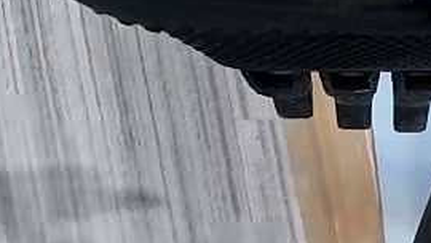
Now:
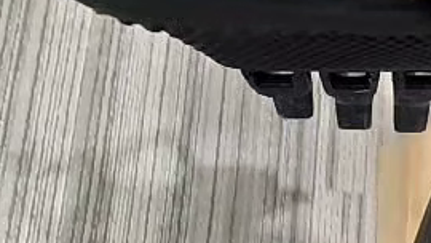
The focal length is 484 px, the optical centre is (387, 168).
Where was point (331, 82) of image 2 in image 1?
on the gripper
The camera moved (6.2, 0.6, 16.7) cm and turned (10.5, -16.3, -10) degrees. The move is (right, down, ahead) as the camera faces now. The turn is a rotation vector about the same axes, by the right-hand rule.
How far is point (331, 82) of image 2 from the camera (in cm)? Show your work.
Match in image 1: it moves with the camera, so can't triangulate
Estimated depth ≈ 14.7 cm
